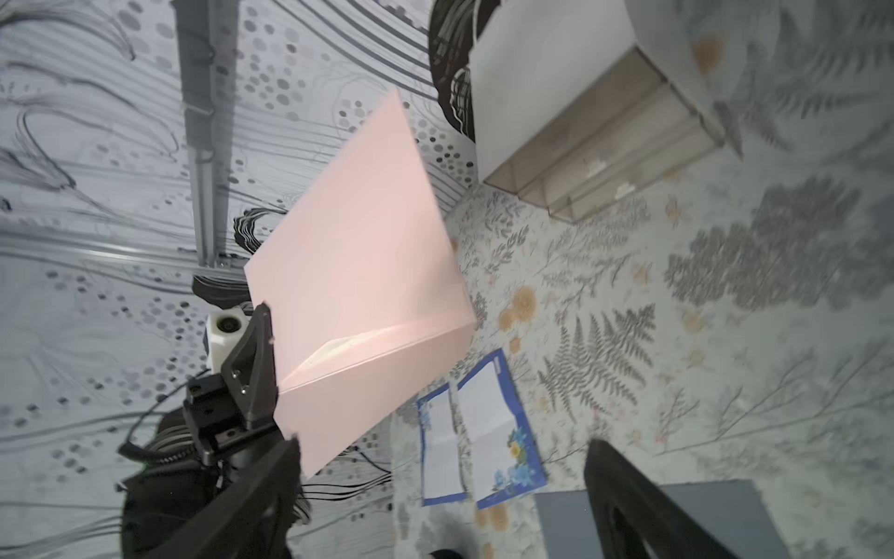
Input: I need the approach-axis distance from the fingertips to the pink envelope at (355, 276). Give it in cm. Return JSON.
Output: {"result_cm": 10.0}
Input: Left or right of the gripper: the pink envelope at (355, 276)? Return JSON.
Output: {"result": "left"}
